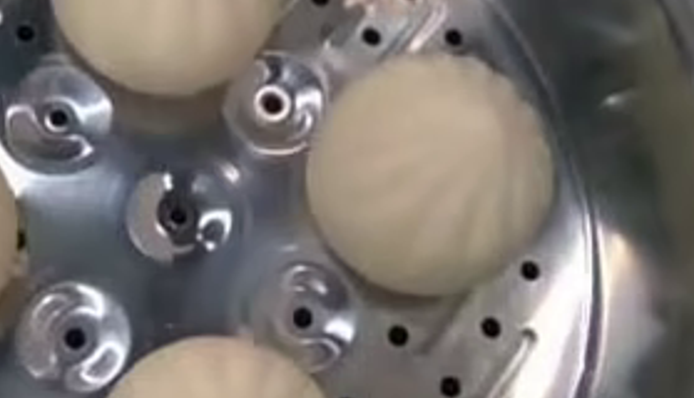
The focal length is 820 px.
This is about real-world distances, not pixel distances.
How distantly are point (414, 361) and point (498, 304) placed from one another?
0.112 ft

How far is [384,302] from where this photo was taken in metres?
0.267

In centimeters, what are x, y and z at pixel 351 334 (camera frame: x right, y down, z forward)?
(0.1, 4.3, 26.2)

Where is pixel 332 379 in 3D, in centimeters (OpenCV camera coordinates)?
(-0.5, 5.6, 25.6)

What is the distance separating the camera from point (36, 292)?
0.788 feet

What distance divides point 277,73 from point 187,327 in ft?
0.300

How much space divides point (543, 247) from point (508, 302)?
2.2 centimetres

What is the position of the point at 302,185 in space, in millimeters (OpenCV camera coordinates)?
(-16, -4, 274)

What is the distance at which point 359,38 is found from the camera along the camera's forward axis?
29.6cm

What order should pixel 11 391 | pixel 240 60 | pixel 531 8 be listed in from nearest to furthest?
pixel 11 391 → pixel 240 60 → pixel 531 8

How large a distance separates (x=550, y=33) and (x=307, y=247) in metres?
0.105

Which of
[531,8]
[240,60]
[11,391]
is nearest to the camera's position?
[11,391]

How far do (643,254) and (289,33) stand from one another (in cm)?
13.3

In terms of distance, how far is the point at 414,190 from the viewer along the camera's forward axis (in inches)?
9.38

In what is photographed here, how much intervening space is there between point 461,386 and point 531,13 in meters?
0.124

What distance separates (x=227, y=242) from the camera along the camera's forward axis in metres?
0.262

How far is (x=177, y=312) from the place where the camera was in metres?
0.250

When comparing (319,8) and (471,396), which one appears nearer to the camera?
(471,396)

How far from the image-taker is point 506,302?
0.277m

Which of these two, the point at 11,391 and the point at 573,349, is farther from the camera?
the point at 573,349

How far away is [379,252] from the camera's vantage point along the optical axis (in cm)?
24.6

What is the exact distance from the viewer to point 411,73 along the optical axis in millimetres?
250
